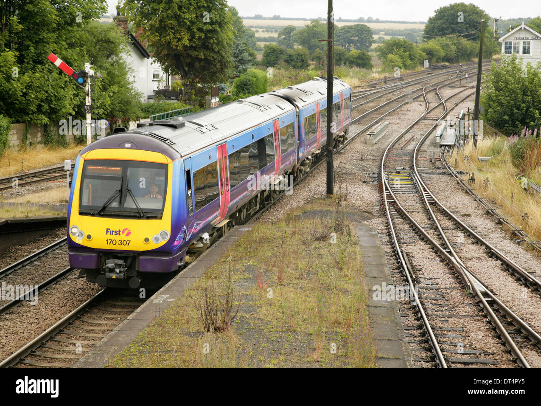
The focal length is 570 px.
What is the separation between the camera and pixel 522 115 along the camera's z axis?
99.8 ft

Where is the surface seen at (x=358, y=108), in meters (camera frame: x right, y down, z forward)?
(6.47, -6.98, 41.97)

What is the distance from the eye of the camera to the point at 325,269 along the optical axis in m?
11.3

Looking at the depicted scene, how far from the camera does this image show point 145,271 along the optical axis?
9.84 metres

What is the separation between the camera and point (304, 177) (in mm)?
22360

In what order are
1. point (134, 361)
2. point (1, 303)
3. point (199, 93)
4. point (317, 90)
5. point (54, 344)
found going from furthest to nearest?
point (199, 93)
point (317, 90)
point (1, 303)
point (54, 344)
point (134, 361)

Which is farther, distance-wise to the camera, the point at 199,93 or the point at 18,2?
the point at 199,93

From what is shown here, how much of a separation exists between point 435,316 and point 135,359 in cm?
515

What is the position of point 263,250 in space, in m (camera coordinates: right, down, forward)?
(-0.15, 1.04, 12.52)

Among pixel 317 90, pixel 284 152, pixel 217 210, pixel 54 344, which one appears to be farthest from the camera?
pixel 317 90

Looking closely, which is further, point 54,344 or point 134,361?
point 54,344

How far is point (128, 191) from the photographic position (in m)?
9.95

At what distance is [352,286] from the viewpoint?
405 inches

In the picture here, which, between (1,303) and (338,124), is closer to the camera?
(1,303)

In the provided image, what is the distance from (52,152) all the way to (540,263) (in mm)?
21866

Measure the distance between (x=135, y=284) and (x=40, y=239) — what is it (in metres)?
6.08

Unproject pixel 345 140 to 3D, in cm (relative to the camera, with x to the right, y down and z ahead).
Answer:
(389, -322, 2955)

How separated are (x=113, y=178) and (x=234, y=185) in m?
3.90

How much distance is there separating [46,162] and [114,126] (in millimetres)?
9213

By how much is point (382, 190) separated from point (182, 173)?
11607 mm

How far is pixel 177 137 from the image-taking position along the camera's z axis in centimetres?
1112

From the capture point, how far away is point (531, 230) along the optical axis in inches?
602

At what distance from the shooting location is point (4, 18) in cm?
2448
